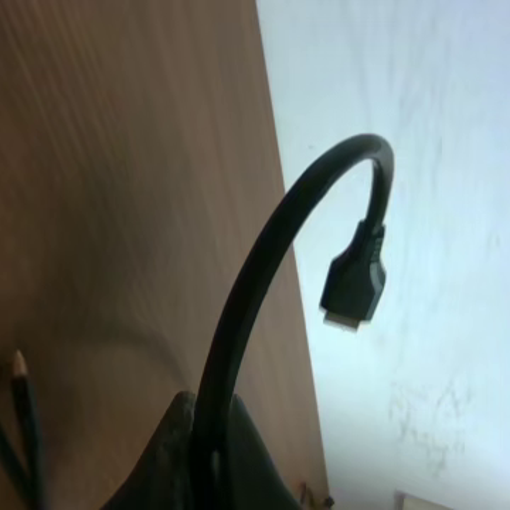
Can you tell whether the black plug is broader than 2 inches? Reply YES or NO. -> NO.
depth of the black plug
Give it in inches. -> That's 7.2 inches.
